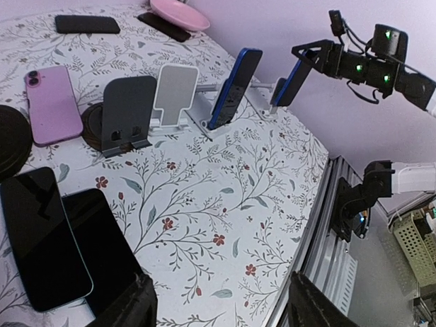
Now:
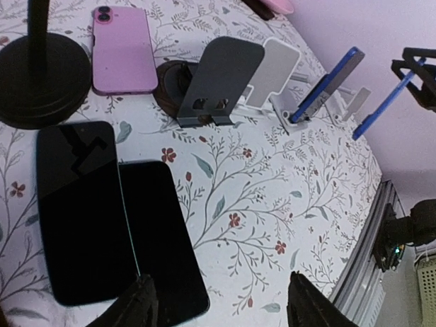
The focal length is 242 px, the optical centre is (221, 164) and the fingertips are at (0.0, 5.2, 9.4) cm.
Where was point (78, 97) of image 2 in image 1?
[24, 152]
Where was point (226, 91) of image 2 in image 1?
[136, 119]
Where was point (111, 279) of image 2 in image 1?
[71, 285]
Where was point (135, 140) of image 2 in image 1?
[73, 176]
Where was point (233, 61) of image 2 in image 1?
[130, 96]
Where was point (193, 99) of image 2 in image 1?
[110, 133]
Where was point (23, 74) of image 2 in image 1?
out of view
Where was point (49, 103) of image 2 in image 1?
[4, 162]
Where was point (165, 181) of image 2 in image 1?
[100, 203]
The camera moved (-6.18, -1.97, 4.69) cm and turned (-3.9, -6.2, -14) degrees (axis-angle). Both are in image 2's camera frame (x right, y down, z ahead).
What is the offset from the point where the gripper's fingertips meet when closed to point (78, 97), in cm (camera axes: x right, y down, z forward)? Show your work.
Match in image 1: (24, 152)
Lens distortion: too large to triangulate
Estimated depth ≈ 19.0 cm
Right of the camera ≈ -13.2 cm
Down from the camera ≈ -6.2 cm
From the fingertips = (right, down, depth) − fingertips = (-13.2, -6.2, 19.0) − (0.0, 5.2, 9.4) = (-13.2, -11.4, 9.6) cm
Between the fingers? no
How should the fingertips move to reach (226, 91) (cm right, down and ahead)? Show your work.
Match in image 1: (136, 119)
Lens distortion: too large to triangulate
Estimated depth ≈ 24.0 cm
Right of the camera ≈ 0.6 cm
Down from the camera ≈ -7.5 cm
From the fingertips = (right, down, depth) − fingertips = (0.6, -7.5, 24.0) − (0.0, 5.2, 9.4) = (0.6, -12.7, 14.6) cm
Between the fingers? no
